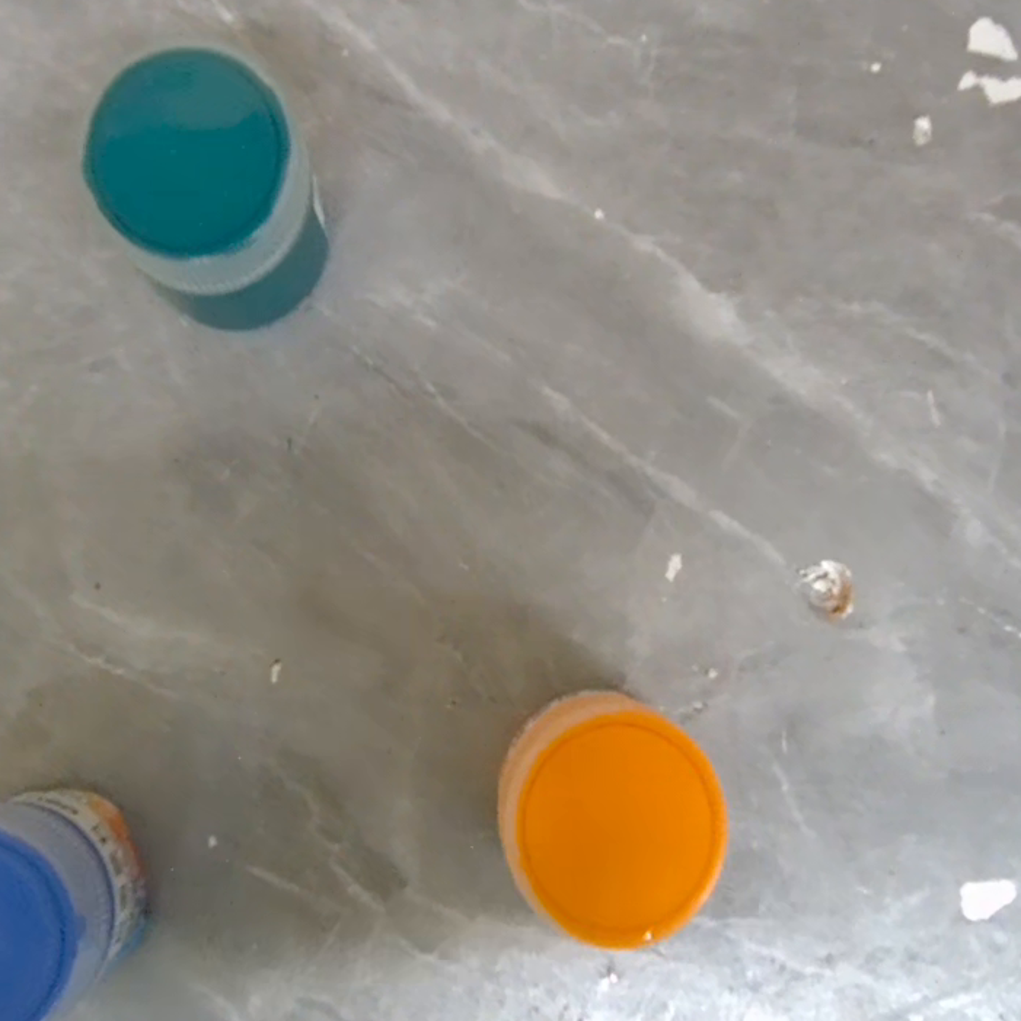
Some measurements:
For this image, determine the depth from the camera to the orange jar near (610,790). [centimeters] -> 14.3 cm
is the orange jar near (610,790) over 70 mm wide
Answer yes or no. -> No
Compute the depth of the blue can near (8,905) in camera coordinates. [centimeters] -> 14.1 cm
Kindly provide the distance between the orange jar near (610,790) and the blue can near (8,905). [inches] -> 3.5 in
